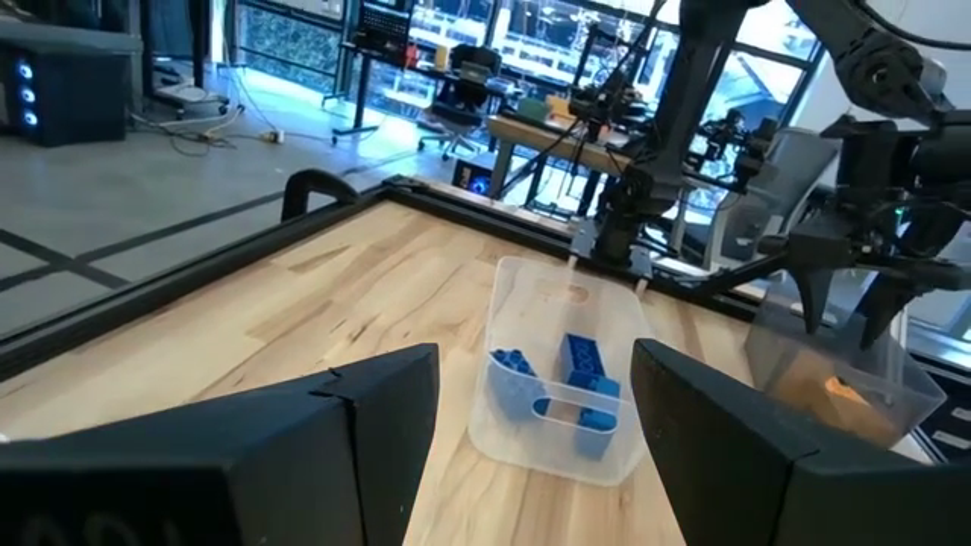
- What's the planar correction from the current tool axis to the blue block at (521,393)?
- Right by 9 mm, then down by 127 mm.
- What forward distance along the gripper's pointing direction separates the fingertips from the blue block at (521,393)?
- 182 mm.
